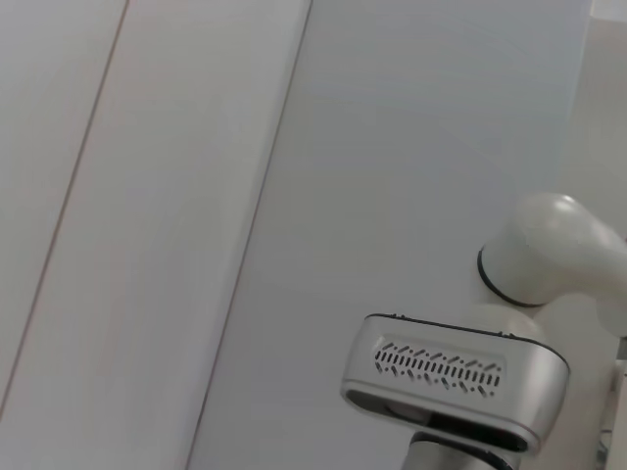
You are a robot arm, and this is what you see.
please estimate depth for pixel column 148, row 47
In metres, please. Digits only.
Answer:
0.532
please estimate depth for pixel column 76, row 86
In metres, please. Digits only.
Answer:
0.456
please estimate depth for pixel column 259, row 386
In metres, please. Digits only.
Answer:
0.791
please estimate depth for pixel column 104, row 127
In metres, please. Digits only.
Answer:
0.495
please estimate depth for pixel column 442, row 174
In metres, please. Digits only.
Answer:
0.789
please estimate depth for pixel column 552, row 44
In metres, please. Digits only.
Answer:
0.790
